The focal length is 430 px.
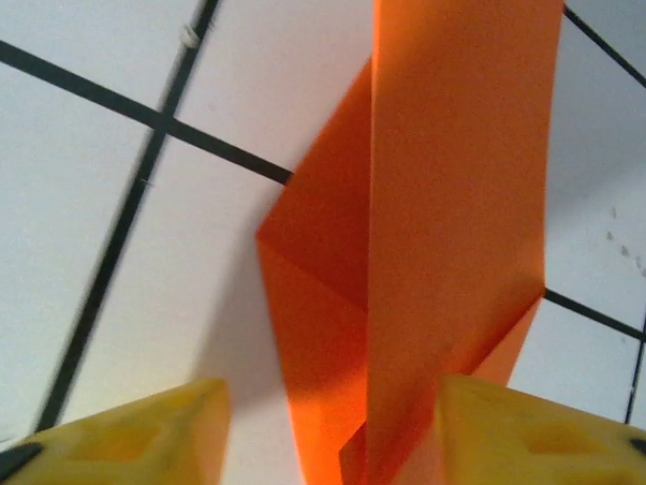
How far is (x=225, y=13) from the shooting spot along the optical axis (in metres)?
0.10

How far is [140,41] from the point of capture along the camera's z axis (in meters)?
0.09

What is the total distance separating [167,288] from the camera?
3.73 inches

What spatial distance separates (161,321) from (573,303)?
0.469ft

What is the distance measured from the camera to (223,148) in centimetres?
10.0

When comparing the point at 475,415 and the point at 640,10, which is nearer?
the point at 475,415

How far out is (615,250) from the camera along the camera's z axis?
167mm

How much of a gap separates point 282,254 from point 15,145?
0.06 metres

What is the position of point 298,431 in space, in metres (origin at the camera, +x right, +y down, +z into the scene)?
(-0.006, 0.049, 0.108)

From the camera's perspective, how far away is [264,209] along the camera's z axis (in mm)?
105

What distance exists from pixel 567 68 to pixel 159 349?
16.4cm

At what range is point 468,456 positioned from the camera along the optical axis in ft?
0.24

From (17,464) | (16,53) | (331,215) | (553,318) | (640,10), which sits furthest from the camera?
(640,10)

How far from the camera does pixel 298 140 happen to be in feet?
0.35

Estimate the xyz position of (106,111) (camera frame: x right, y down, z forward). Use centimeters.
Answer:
(-4.6, -2.8, 8.9)

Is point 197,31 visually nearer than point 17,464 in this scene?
No

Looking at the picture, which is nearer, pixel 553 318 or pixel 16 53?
pixel 16 53

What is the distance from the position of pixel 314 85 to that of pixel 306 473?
3.98 inches

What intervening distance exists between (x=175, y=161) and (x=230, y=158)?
0.041ft

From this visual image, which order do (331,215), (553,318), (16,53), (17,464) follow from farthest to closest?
(553,318) → (331,215) → (16,53) → (17,464)

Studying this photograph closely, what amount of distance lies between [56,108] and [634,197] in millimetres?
202

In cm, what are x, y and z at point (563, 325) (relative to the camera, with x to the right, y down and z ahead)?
(8.8, 3.0, 15.4)

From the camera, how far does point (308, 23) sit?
0.11 metres
